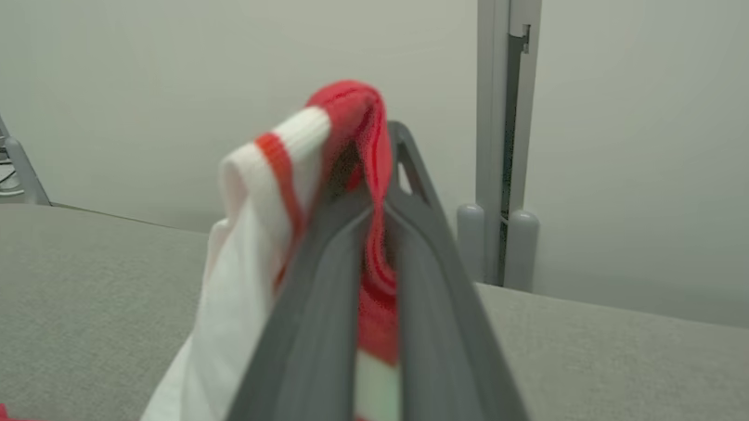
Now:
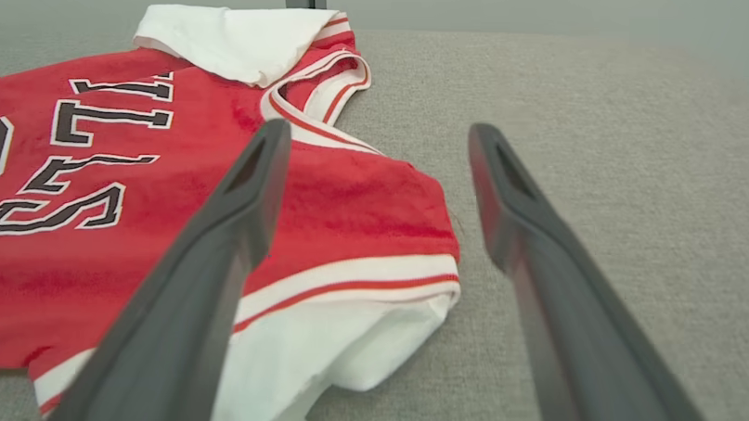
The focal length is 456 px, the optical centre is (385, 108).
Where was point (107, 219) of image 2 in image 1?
out of view
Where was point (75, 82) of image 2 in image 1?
out of view
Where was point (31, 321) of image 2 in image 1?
out of view
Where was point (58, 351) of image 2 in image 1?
out of view
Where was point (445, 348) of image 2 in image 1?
out of view
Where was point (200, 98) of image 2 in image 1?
out of view
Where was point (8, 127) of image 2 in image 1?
out of view
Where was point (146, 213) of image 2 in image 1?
out of view
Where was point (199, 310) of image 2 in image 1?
on the gripper
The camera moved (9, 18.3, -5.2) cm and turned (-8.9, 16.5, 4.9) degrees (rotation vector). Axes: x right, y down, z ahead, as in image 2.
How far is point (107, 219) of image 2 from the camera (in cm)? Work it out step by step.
Match in image 1: out of view, so can't triangulate
Depth by eye ≈ 21.1 cm
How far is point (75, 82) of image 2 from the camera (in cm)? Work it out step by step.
Match in image 1: out of view, so can't triangulate
Depth by eye ≈ 27.6 cm
